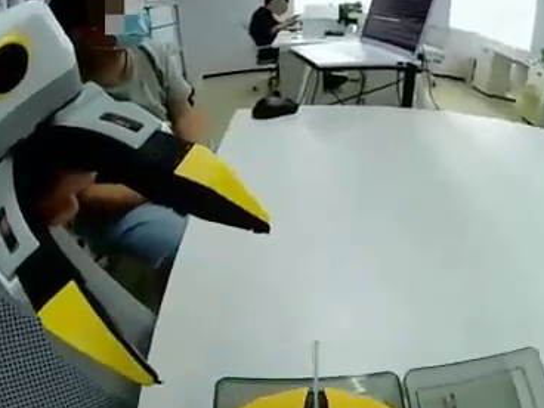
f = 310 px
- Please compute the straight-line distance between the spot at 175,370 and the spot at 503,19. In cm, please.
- 551.4 cm
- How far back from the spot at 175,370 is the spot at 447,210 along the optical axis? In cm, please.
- 13.7 cm
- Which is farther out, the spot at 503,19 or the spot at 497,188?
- The spot at 503,19
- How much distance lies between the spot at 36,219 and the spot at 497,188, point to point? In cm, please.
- 54.1 cm
